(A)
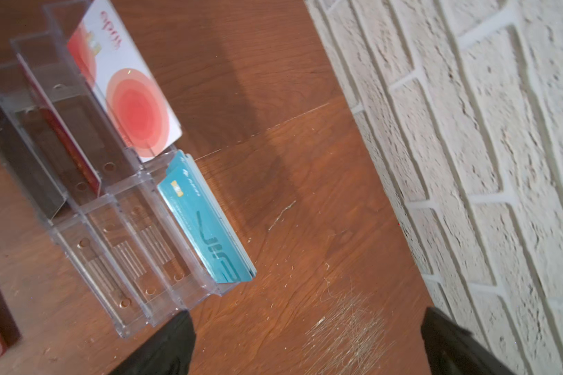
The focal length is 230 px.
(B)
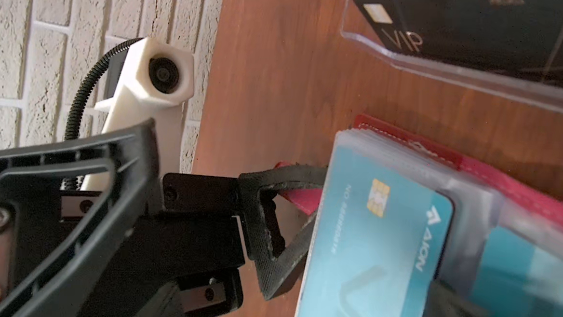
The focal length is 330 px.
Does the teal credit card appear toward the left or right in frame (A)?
Left
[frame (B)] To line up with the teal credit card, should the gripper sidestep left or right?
Right
